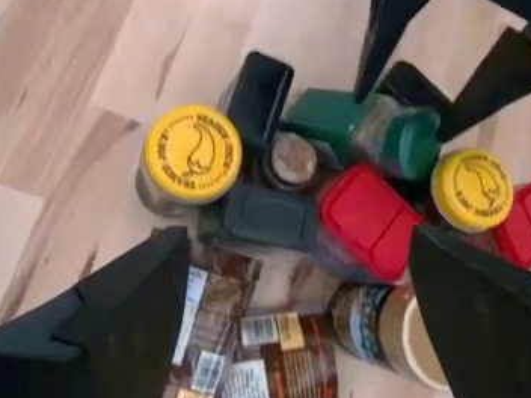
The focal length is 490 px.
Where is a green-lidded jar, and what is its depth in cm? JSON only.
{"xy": [377, 131], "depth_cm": 28.9}
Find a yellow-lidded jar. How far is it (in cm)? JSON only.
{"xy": [190, 163], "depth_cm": 24.4}
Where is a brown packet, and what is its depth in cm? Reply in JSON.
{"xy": [281, 380], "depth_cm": 32.1}
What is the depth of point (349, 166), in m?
0.315
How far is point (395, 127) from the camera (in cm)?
28.4
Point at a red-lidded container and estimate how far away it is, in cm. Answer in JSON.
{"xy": [368, 217], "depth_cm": 29.2}
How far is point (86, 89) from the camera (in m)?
0.340
